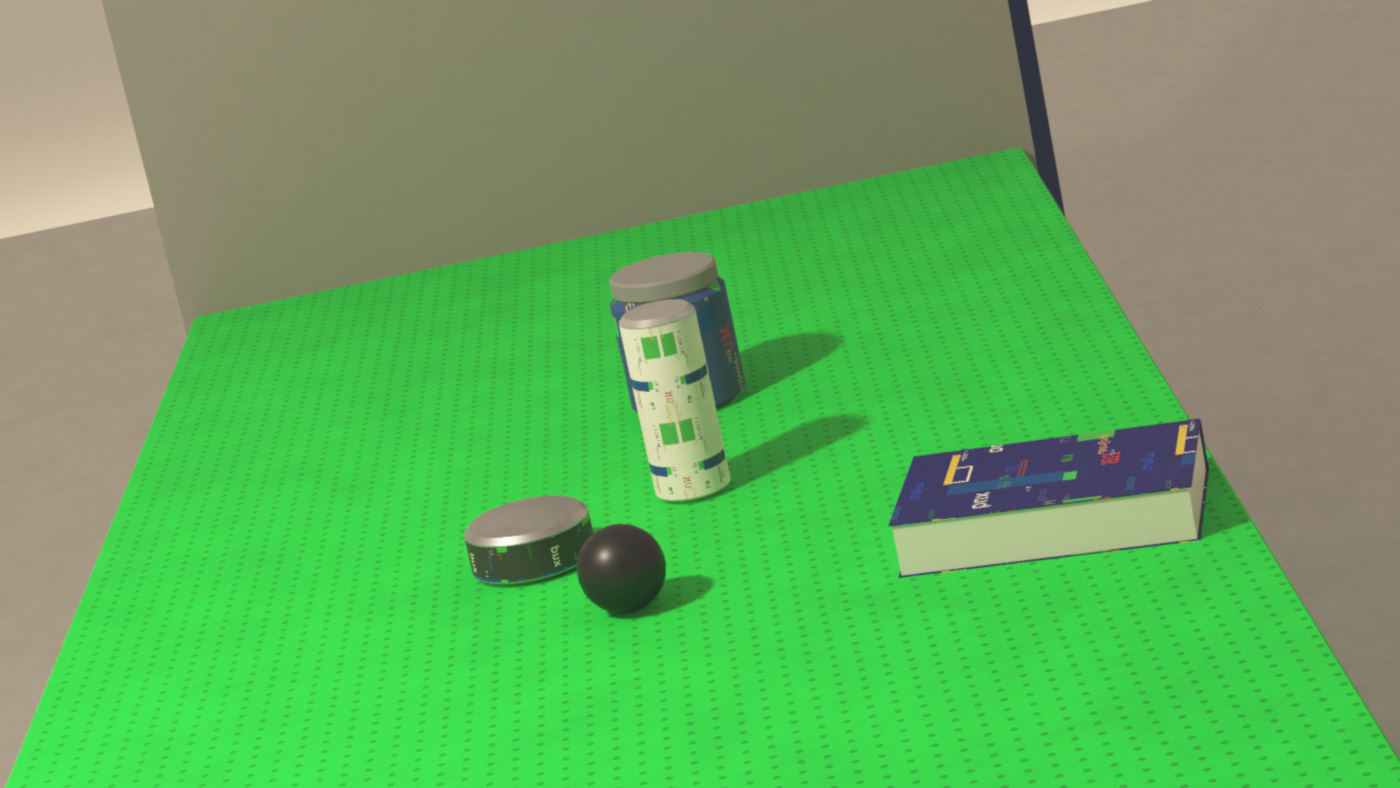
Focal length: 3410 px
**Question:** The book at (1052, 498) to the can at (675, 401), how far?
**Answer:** around 0.33 m

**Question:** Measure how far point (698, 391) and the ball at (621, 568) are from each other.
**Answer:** around 0.23 m

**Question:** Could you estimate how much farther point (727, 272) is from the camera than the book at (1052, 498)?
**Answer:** around 0.83 m

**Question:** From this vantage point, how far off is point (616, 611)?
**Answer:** around 2.15 m

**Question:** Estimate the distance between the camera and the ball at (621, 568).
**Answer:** around 2.13 m

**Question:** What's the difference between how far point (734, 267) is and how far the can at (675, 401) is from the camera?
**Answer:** around 0.62 m

